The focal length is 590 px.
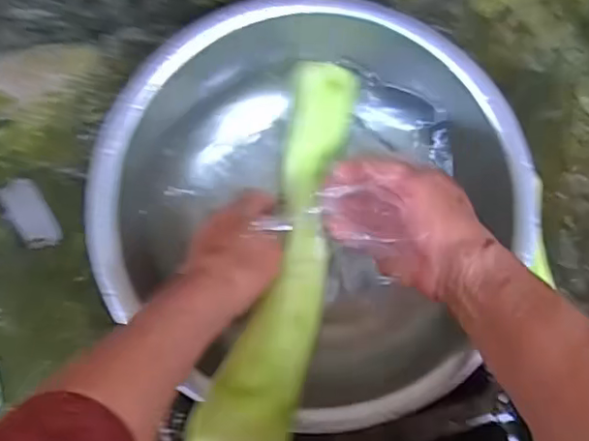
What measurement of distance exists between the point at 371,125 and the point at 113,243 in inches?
9.19

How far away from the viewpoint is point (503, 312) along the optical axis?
0.335 metres

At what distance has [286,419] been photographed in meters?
0.367

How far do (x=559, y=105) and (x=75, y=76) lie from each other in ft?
1.419

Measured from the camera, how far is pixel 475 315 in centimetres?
36.1

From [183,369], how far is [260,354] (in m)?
0.052

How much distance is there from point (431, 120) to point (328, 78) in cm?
9.5

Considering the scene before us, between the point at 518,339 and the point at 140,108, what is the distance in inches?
11.99

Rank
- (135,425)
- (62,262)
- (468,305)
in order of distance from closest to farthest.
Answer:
(135,425)
(468,305)
(62,262)

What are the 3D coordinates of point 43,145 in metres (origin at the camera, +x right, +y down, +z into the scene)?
(-0.219, -0.066, 0.537)

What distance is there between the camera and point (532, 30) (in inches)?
21.72

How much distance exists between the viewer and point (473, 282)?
1.184 ft

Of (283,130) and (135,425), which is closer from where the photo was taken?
(135,425)

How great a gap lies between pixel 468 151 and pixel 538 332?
0.652 feet

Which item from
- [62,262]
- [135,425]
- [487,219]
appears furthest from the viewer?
[62,262]

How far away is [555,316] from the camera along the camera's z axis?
1.042 feet

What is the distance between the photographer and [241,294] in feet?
1.258

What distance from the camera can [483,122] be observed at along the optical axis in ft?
1.473

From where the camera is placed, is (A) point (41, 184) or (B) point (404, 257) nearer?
(B) point (404, 257)

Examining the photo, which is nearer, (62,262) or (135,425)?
(135,425)

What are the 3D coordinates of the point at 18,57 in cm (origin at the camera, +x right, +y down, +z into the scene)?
(-23.9, -14.2, 53.6)

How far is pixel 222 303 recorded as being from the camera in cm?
36.9

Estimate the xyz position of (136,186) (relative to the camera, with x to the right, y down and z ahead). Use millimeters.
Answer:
(-116, -26, 448)
